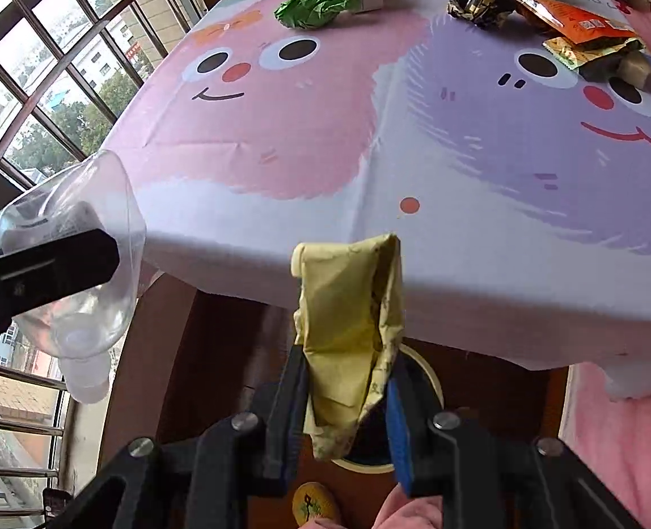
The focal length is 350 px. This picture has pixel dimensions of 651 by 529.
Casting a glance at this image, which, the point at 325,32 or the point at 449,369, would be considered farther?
the point at 449,369

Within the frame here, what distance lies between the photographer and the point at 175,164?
0.28 meters

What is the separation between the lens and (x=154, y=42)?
64.8 cm

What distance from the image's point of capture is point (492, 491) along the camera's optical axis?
5.1cm

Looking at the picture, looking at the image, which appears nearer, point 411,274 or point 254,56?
point 411,274

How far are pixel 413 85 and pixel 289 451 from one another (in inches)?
11.04

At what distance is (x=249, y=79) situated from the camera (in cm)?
31.1

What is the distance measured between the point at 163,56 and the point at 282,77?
64.7 cm

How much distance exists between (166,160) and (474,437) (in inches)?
12.55

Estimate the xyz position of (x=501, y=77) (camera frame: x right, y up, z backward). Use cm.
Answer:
(15.2, 16.4, -24.3)

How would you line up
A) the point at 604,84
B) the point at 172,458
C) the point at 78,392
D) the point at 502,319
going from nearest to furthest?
the point at 172,458
the point at 78,392
the point at 502,319
the point at 604,84

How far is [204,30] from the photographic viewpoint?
40.5cm

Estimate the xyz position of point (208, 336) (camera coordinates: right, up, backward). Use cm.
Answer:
(-34.0, -20.7, -94.9)

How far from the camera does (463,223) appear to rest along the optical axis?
201 millimetres

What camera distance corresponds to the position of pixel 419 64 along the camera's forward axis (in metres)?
0.27

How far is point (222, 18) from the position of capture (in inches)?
16.08

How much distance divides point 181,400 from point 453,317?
0.89 metres

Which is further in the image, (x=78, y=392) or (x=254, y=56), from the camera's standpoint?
(x=254, y=56)

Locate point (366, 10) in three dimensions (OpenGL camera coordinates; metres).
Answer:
(0.044, 0.297, -0.324)

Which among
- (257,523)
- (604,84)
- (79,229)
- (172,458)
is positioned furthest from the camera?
(257,523)

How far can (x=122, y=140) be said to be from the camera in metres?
0.33

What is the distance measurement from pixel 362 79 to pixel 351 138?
0.07 m

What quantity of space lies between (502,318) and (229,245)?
18.7 centimetres
